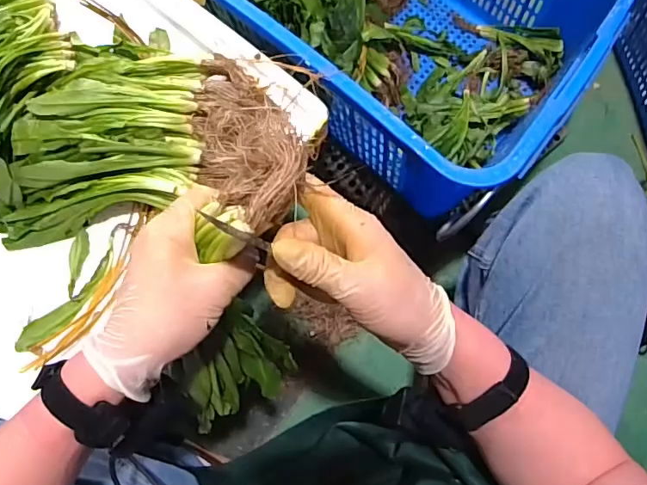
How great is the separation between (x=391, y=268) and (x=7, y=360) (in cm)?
40.0

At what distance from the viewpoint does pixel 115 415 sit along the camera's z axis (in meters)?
0.299

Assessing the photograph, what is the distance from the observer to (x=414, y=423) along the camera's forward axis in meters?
0.381

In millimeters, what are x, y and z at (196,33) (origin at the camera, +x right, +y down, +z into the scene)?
(-133, -223, 522)

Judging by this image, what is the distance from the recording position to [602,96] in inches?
34.51

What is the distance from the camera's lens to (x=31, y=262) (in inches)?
19.69

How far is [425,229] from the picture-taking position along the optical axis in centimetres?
79.1

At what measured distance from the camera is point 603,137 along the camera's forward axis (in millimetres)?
850

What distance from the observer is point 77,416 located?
284mm

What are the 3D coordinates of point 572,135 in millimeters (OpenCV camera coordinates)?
(447, -167, 849)

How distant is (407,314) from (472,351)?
0.059 metres

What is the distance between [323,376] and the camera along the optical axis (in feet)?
2.568

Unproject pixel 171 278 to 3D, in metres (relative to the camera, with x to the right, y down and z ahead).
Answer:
(-0.089, 0.023, 0.306)

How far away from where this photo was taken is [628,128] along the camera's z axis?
857mm
